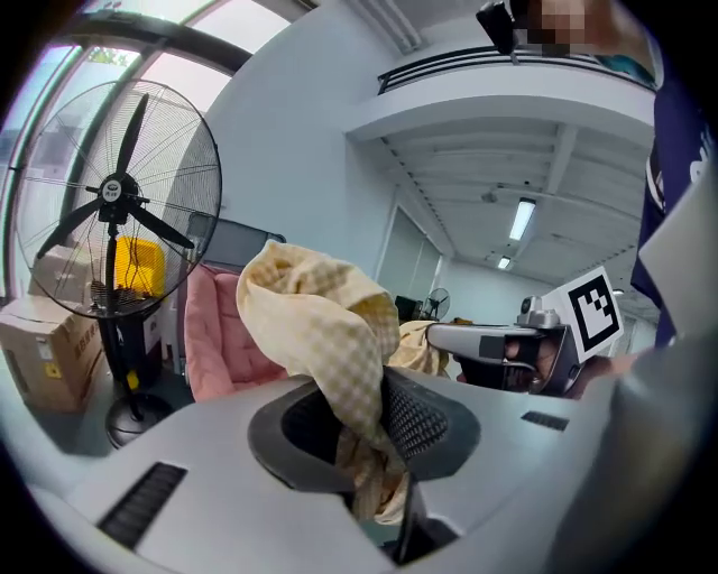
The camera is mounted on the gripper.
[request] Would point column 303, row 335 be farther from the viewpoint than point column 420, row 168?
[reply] no
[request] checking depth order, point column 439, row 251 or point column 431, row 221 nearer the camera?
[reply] point column 431, row 221
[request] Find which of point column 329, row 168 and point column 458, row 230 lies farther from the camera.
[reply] point column 458, row 230
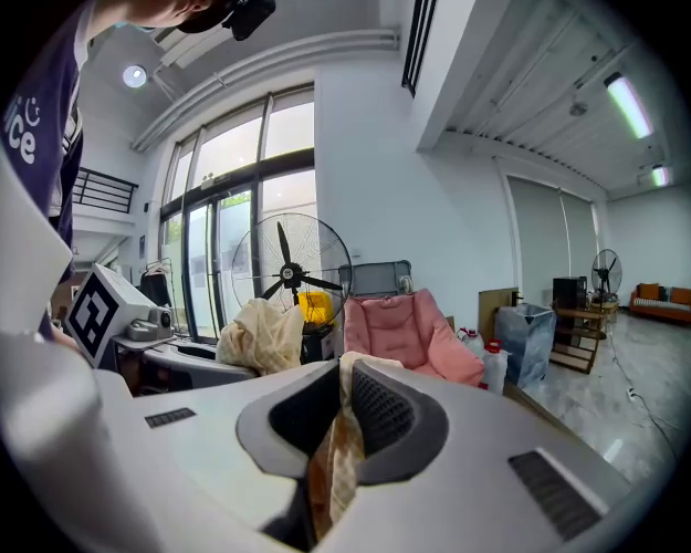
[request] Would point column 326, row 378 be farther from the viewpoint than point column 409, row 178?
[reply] no
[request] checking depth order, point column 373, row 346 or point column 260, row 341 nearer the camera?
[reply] point column 260, row 341
